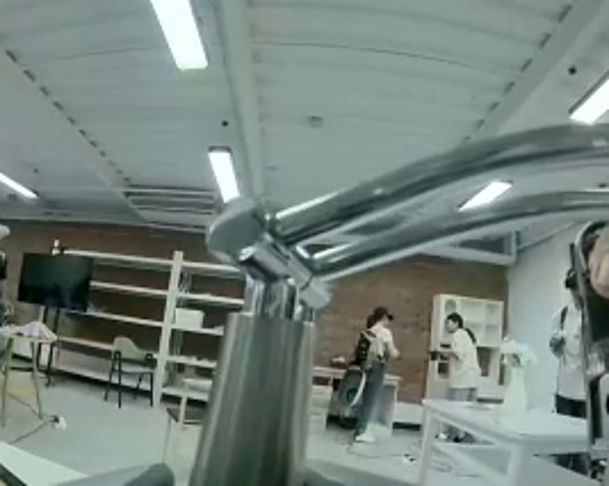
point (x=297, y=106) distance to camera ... 281.6 centimetres
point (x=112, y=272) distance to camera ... 412.6 centimetres
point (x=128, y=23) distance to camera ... 191.8 centimetres
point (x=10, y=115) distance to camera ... 263.4 centimetres
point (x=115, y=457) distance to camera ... 176.1 centimetres
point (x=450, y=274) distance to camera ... 503.3 centimetres
